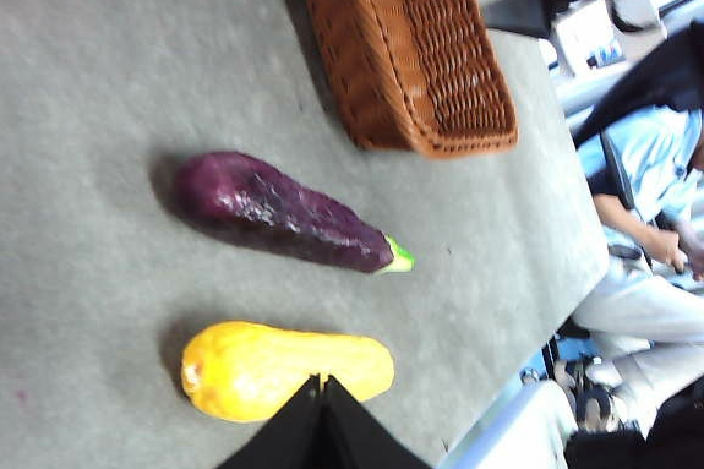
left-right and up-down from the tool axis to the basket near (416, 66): right: 0.081 m and up: 0.077 m
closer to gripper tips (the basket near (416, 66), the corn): the corn
